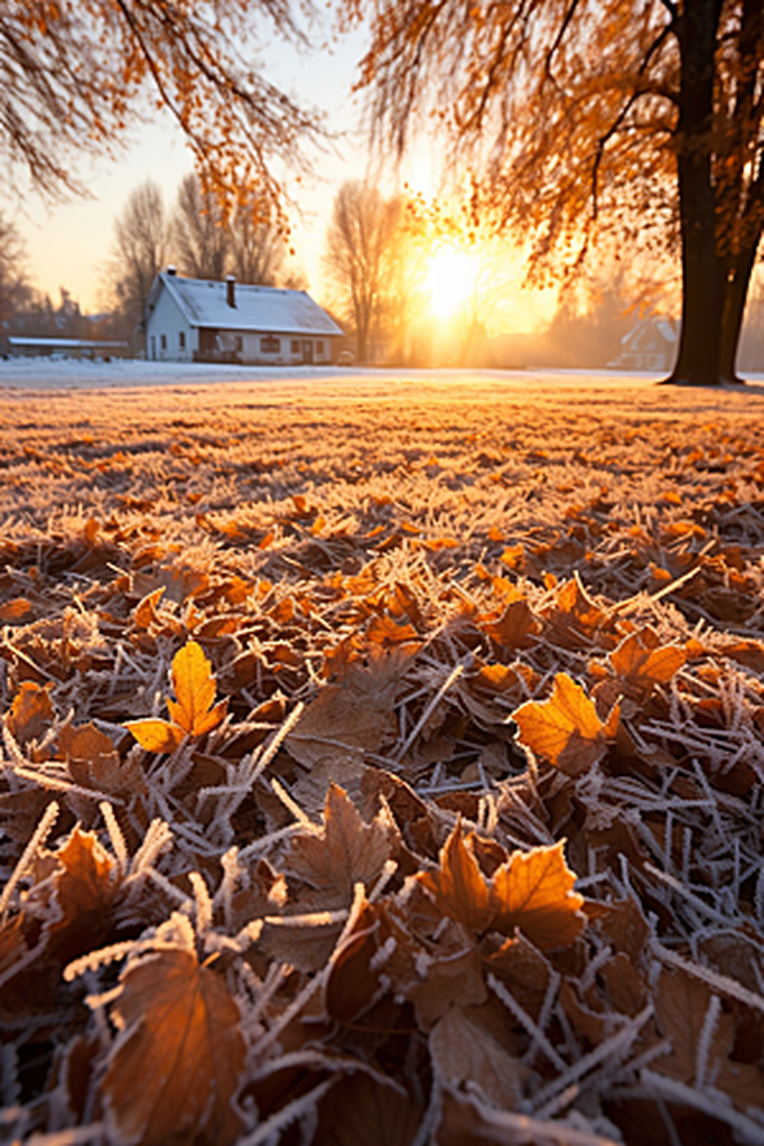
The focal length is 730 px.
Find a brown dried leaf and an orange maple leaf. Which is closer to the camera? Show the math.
Brown dried leaf: at (352, 709), depth: about 48.1 cm
Orange maple leaf: at (508, 892), depth: about 40.0 cm
Compare the depths: 40.0 < 48.1
Closer to the camera: orange maple leaf
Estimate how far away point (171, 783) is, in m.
0.45
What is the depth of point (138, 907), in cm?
40.6
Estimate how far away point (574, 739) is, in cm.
45.0
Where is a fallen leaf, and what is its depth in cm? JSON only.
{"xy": [77, 897], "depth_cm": 40.0}
